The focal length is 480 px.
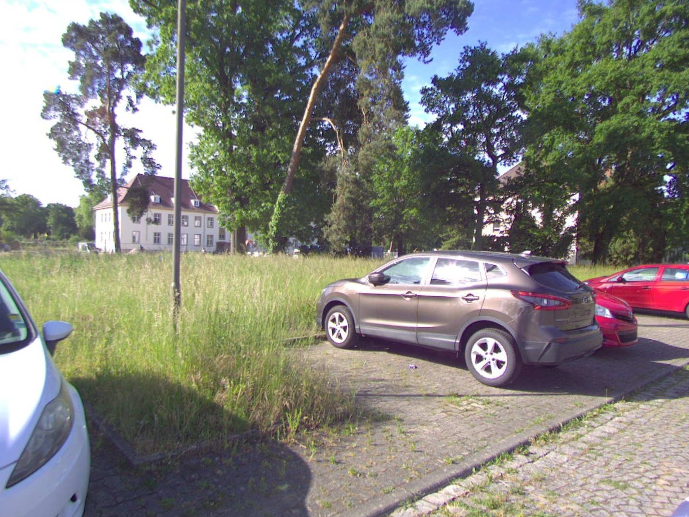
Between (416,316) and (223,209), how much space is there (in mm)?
29835

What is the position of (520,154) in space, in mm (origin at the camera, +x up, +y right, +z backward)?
(10209, 17831, -50082)

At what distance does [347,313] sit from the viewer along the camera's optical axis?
765 cm

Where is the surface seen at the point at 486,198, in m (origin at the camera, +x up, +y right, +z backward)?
(4.54, 11.13, -38.80)

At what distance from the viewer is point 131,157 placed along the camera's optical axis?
44.2 m

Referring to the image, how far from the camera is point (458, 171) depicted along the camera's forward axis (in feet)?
123

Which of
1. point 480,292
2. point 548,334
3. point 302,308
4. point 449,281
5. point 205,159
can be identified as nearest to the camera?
point 548,334

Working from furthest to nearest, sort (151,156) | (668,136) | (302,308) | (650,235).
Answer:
(650,235) > (151,156) > (668,136) > (302,308)

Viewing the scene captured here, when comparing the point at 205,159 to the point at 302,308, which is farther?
the point at 205,159

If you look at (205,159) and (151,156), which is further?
(151,156)

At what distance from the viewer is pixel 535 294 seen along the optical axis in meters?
5.70

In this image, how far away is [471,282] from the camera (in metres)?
6.22

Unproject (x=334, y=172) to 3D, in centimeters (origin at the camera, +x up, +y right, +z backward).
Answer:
(529, -66, -3074)

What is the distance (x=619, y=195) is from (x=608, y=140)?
4.33 meters

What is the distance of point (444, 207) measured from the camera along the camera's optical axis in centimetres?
3894

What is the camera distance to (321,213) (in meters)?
34.0

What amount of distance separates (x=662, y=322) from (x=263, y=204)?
2421 centimetres

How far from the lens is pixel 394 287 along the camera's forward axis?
6.98m

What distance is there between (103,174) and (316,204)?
78.7ft

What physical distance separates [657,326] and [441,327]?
7.70 m

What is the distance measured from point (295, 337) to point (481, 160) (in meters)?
28.4

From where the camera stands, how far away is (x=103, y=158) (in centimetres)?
4365

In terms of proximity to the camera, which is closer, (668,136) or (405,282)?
(405,282)
